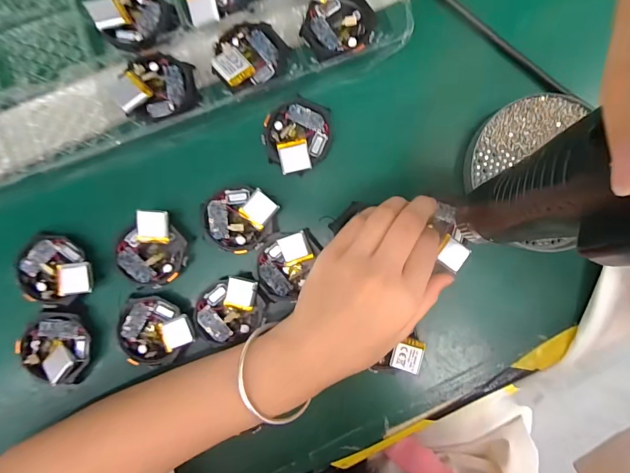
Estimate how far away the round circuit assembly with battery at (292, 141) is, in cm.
26.6
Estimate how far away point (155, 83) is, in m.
0.249
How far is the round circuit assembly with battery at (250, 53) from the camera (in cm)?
25.7
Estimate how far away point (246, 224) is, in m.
0.256
